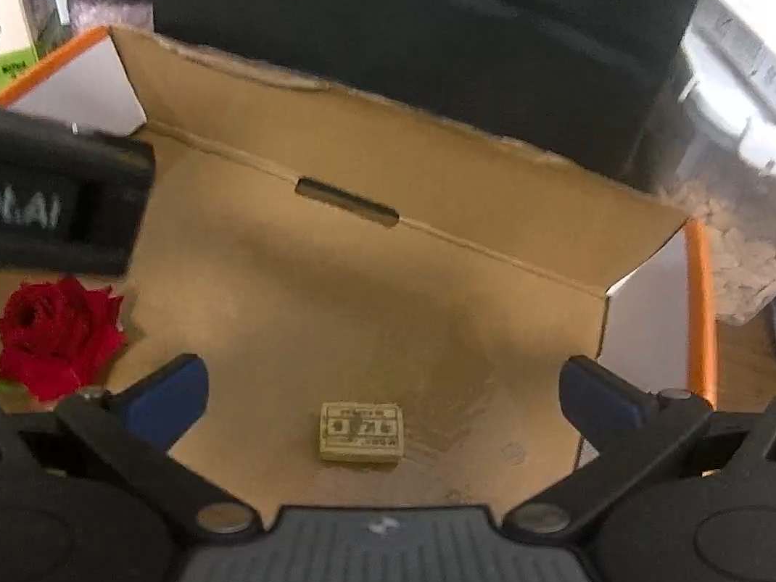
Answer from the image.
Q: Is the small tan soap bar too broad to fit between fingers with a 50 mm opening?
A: no
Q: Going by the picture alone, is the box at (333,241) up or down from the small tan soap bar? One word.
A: up
